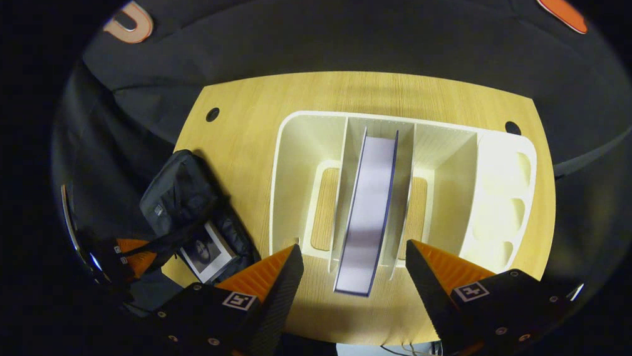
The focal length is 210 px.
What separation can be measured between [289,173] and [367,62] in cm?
31.5

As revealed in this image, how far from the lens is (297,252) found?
0.466 feet

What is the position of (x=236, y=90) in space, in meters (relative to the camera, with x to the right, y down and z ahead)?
(-0.256, -0.296, 0.530)

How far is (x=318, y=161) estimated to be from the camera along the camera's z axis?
0.38m

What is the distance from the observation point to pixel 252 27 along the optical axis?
0.26 meters

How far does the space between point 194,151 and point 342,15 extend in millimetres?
540

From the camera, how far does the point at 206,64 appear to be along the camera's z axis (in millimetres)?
406

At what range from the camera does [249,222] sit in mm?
412

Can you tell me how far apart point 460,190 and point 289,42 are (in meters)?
0.43

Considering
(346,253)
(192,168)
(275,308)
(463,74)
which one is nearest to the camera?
(275,308)

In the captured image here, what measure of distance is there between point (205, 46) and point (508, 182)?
2.069 feet

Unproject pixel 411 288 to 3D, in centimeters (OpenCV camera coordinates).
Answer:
(16.5, 23.7, 28.6)

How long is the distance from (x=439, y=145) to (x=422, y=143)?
0.079ft

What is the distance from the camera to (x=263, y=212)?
0.40 metres

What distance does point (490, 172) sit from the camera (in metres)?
0.16

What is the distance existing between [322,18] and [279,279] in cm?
37.8

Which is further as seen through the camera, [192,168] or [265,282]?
[192,168]

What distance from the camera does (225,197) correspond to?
437mm

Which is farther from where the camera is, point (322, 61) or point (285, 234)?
point (322, 61)

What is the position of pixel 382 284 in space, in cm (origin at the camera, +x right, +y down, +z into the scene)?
(11.2, 22.6, 30.5)

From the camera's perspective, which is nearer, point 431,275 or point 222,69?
point 431,275

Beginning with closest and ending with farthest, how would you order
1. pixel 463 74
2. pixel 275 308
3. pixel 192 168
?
pixel 275 308 < pixel 463 74 < pixel 192 168

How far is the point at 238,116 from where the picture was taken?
1.622 ft
